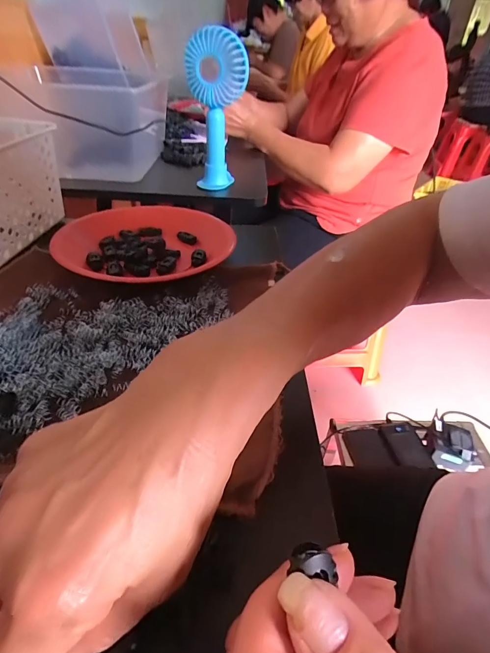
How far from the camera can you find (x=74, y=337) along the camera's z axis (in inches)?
11.60

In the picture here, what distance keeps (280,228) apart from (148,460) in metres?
0.89

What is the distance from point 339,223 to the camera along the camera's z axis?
909mm

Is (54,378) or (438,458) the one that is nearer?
(54,378)

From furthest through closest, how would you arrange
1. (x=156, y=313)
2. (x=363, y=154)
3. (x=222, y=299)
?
1. (x=363, y=154)
2. (x=222, y=299)
3. (x=156, y=313)

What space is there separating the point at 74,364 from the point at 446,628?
0.32 meters

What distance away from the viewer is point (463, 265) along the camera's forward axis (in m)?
0.24

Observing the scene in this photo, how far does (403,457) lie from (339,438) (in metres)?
0.13

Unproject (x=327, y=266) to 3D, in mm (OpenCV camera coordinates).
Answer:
(50, -37, 220)

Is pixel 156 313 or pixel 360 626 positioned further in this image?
pixel 156 313

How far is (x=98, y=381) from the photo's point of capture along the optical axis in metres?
0.26

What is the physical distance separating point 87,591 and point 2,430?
0.16 meters

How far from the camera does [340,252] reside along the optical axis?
23.4cm

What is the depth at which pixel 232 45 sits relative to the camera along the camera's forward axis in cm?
52.4

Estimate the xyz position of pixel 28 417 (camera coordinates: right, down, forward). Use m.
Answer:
(-0.141, 0.059, 0.234)

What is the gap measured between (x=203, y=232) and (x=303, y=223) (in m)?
0.56

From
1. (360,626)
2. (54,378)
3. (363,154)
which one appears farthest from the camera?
(363,154)

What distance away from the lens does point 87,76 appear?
0.77 meters

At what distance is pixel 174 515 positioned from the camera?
0.420 ft

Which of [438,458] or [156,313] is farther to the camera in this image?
[438,458]

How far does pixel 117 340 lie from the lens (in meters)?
0.30

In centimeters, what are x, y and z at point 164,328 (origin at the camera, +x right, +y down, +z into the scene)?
(-7.0, 0.1, 31.0)
